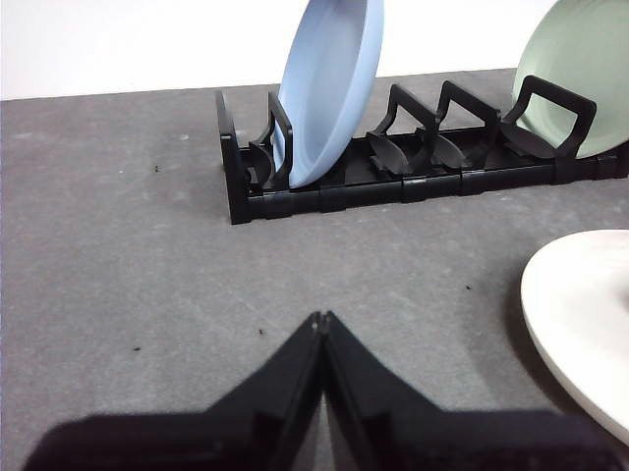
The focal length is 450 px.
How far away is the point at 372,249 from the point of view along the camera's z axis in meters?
0.345

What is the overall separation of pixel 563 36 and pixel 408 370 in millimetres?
431

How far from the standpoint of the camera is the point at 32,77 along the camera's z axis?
62.4 centimetres

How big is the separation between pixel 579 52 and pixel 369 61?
1.007ft

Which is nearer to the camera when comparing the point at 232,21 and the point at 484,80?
the point at 232,21

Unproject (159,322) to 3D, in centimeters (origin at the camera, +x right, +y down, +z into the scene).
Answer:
(-10.0, 5.3, 27.8)

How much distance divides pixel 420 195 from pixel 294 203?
116 mm

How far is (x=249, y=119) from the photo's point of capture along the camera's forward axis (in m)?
0.574

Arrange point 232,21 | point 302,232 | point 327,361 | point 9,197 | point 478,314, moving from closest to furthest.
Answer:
point 327,361
point 478,314
point 302,232
point 9,197
point 232,21

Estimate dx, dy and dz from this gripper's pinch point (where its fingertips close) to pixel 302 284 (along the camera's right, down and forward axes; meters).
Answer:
(-0.014, 0.006, 0.178)

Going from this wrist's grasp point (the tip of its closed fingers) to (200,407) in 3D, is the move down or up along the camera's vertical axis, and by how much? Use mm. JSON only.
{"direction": "down", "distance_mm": 61}

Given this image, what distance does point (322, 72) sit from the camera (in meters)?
0.422

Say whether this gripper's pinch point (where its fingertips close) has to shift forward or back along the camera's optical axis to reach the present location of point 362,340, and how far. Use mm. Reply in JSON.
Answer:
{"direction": "forward", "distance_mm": 136}

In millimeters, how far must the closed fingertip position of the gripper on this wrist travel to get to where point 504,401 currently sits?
154

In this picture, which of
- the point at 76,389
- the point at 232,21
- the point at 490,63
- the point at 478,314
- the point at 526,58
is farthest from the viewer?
the point at 490,63

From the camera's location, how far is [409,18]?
70.9 cm

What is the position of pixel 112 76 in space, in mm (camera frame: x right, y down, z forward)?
(-302, -232, 649)

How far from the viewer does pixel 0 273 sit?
1.029ft

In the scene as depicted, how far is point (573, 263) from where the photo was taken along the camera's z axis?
30.8 cm

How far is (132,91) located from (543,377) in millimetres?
649

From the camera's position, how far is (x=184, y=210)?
38.7 centimetres

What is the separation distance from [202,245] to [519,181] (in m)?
0.299

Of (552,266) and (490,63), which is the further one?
(490,63)

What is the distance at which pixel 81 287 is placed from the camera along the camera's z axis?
303mm

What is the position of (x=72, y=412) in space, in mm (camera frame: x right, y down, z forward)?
(-126, 89, 227)

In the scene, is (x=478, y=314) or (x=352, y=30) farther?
(x=352, y=30)

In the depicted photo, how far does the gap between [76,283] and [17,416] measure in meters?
0.103
